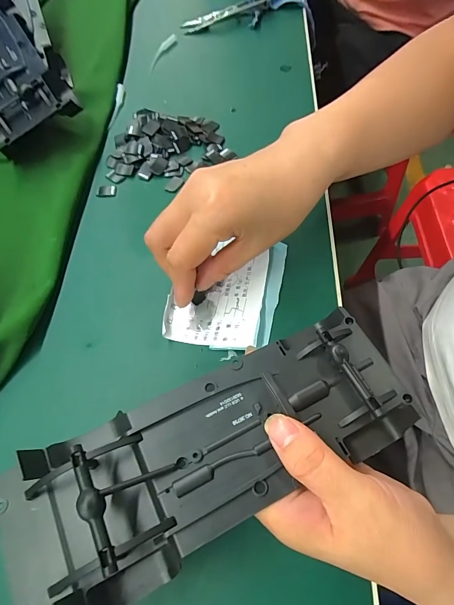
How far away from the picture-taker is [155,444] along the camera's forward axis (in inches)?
6.01

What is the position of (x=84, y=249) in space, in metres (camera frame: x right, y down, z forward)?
(-0.108, -0.036, 0.282)

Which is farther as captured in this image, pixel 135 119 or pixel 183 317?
pixel 135 119

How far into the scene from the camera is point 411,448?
313mm

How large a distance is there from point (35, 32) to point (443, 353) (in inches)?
19.63

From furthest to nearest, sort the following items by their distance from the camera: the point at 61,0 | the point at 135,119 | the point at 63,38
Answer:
the point at 61,0 > the point at 63,38 > the point at 135,119

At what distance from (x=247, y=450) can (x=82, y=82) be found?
39.0 cm

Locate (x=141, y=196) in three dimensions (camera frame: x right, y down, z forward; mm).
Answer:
(-69, -84, 308)

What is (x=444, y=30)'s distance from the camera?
261 millimetres

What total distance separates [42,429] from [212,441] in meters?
0.115

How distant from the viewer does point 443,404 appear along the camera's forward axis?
0.963ft

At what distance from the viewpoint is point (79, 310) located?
0.826ft

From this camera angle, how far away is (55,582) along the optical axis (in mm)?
129

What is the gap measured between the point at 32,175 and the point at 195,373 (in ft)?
0.761

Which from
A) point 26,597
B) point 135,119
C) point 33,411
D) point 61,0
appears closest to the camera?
point 26,597

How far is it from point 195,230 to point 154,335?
0.281 ft

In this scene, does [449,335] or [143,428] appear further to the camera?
[449,335]

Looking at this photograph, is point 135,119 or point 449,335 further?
point 135,119

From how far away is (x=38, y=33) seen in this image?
1.249 feet

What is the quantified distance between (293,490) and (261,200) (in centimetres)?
14.9

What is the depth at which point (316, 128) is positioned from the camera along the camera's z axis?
217 millimetres

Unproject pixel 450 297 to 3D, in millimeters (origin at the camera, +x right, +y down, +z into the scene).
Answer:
(221, -2, 312)

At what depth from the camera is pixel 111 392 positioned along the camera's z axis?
219 millimetres
